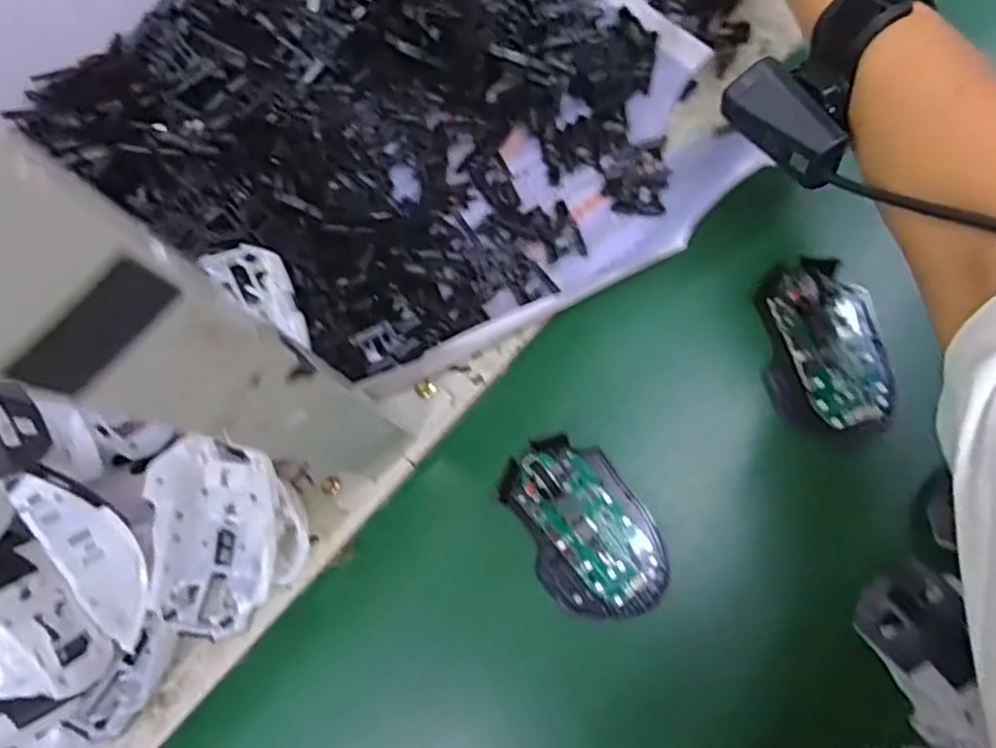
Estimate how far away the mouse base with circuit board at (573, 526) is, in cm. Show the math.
Endpoints: (538, 439), (630, 618)
Physical size ≈ 11.9 cm
Size in pixels = √((630 - 538)² + (618 - 439)²) = 201 px
Focal length ≈ 680 px
Distance = focal length × physical size / size in pixels = 680 × 11.9 / 201 = 40.3 cm
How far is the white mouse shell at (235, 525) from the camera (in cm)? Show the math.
Endpoints: (209, 438), (209, 640)
Physical size ≈ 11.0 cm
Size in pixels = 640 - 438 = 202 px
Distance = focal length × physical size / size in pixels = 680 × 11.0 / 202 = 37.0 cm
